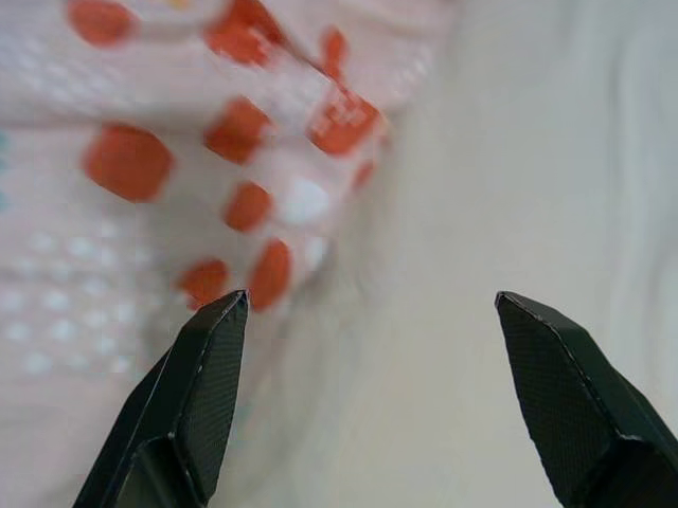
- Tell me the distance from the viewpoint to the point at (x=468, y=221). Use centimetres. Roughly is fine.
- Approximately 34 cm.
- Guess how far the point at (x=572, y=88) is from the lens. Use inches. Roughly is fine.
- Approximately 15 in.
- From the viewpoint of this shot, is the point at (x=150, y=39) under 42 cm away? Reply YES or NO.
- YES.
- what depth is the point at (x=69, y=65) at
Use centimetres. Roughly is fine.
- Approximately 17 cm.
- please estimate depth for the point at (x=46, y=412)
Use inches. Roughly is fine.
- Approximately 6 in.
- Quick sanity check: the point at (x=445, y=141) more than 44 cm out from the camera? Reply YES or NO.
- NO.
